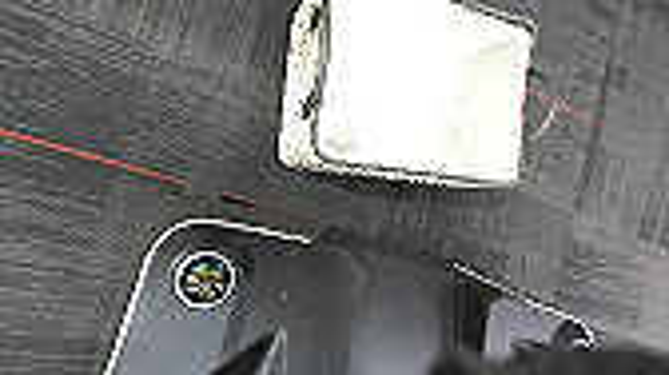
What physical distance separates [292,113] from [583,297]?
0.922 metres

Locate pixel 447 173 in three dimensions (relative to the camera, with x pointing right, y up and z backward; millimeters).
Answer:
(187, 38, -567)

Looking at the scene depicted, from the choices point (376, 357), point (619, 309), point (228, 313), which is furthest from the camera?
point (619, 309)

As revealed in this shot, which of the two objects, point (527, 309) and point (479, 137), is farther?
point (479, 137)

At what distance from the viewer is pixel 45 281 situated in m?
0.519

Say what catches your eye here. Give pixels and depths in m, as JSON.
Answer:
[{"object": "floor", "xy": [109, 109], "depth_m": 0.544}, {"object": "basket", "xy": [420, 89], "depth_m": 0.728}]

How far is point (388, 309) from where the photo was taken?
1.531 ft

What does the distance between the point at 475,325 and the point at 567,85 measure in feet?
2.440

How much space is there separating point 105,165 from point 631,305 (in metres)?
1.356

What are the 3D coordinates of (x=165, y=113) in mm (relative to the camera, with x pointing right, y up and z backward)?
(-265, 134, -573)

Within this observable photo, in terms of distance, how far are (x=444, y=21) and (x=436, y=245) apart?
440 mm

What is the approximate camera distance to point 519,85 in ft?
2.047

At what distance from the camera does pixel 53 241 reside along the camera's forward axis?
522 mm

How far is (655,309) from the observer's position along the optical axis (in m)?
1.069

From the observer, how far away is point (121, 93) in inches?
21.62

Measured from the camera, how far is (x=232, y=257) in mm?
353

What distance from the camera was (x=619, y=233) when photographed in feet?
3.282

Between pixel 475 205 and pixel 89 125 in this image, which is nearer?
pixel 89 125
